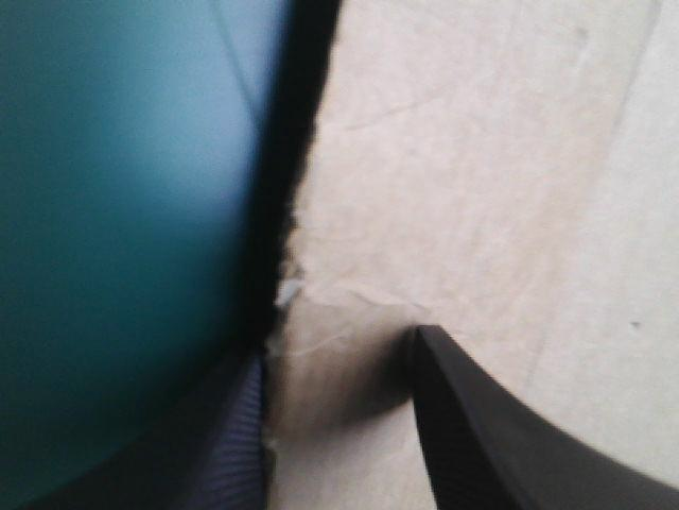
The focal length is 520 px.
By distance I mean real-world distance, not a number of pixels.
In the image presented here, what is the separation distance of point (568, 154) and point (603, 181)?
0.057 ft

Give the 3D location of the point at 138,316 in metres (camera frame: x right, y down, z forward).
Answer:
(-0.036, 0.016, 0.096)

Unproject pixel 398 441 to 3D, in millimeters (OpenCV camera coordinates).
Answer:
(15, 51, 127)

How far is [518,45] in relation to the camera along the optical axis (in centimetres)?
11.5

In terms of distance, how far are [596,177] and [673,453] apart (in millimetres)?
139

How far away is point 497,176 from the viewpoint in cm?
12.0

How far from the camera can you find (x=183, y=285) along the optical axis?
9.8cm

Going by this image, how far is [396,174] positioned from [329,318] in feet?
0.10

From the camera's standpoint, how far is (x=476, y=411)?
0.08 m

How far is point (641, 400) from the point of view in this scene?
18.6 cm

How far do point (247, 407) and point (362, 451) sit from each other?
38 mm

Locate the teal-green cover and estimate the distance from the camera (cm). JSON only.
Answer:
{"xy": [117, 214], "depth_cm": 9.0}

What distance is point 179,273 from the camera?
0.319 feet

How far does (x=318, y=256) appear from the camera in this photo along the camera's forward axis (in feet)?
0.32

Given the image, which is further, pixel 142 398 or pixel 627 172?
pixel 627 172

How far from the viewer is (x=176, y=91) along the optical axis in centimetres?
8.9

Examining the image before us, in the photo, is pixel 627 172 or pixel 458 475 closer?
pixel 458 475
